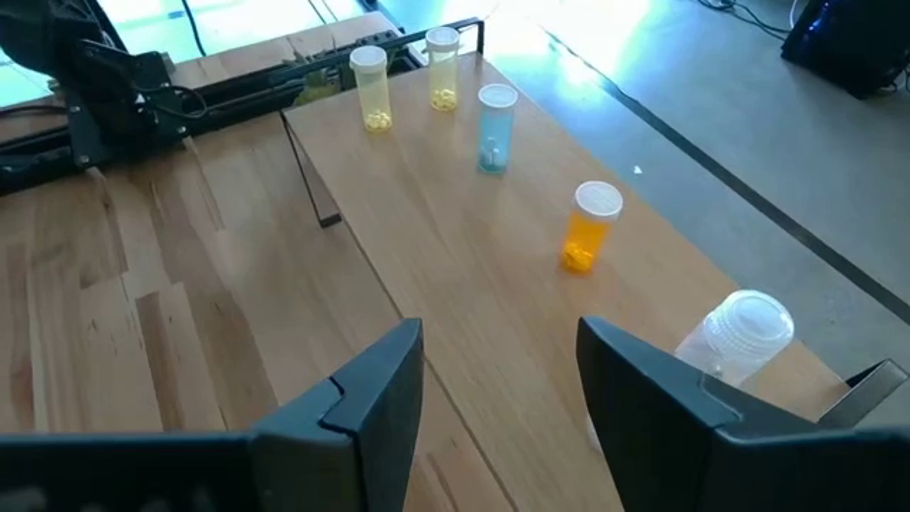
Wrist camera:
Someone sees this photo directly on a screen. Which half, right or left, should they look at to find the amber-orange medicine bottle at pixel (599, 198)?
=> right
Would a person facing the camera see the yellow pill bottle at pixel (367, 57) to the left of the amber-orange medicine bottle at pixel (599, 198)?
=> no
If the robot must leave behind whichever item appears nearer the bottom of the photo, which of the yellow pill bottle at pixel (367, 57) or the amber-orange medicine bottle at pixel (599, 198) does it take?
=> the yellow pill bottle
